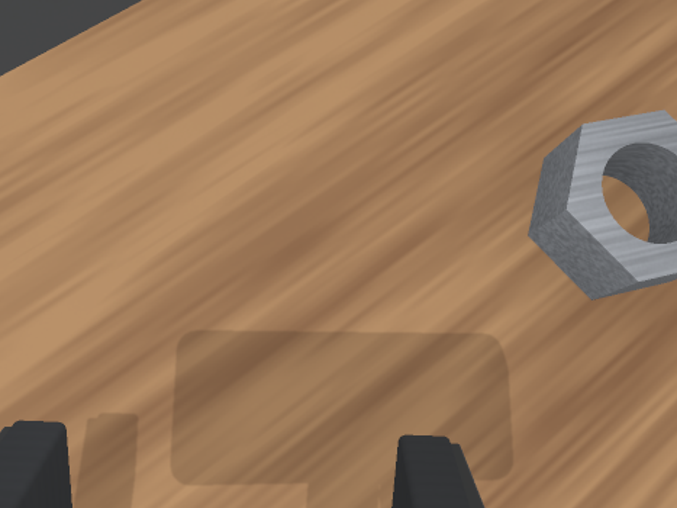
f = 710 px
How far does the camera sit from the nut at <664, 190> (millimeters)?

179 mm

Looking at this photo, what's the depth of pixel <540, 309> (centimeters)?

17.5 cm

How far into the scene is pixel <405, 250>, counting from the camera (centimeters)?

17.3 cm

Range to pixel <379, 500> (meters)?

0.156 m

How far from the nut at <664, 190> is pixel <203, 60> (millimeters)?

119 mm

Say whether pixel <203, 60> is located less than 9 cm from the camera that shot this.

nope

